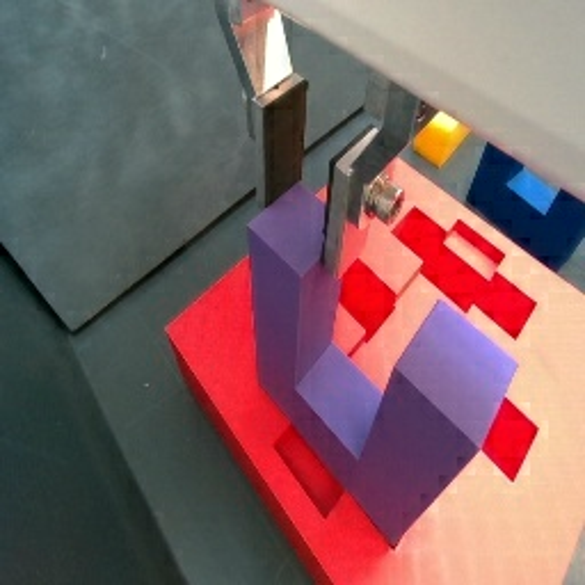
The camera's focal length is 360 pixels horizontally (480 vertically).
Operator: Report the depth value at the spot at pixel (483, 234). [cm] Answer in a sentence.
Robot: Looking through the camera, the spot at pixel (483, 234) is about 27.9 cm away.
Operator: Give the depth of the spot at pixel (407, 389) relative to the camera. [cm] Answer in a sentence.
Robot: The distance between the lens and the spot at pixel (407, 389) is 12.3 cm.
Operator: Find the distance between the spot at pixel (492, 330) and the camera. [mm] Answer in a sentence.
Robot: Looking through the camera, the spot at pixel (492, 330) is about 239 mm away.
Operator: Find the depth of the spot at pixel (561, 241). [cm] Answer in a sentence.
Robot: Relative to the camera, the spot at pixel (561, 241) sits at a depth of 31.5 cm.
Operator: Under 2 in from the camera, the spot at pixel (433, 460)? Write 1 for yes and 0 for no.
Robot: 0
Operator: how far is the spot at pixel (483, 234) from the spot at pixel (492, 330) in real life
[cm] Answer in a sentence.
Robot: The real-world distance between the spot at pixel (492, 330) and the spot at pixel (483, 234) is approximately 6.9 cm.
